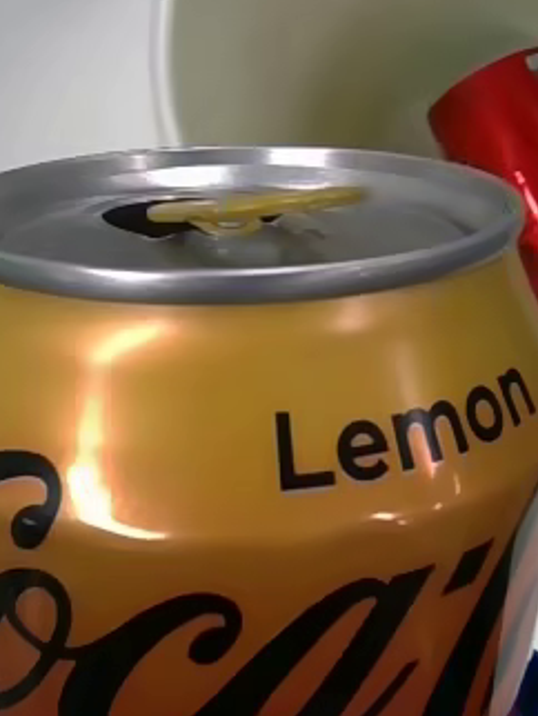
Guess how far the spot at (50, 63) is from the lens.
The spot at (50, 63) sits about 50.0 cm away.
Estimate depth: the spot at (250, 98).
29.9 cm or so.
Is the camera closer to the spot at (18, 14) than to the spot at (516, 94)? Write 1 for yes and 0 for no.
0
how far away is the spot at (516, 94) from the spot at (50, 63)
Roughly 26.9 cm.
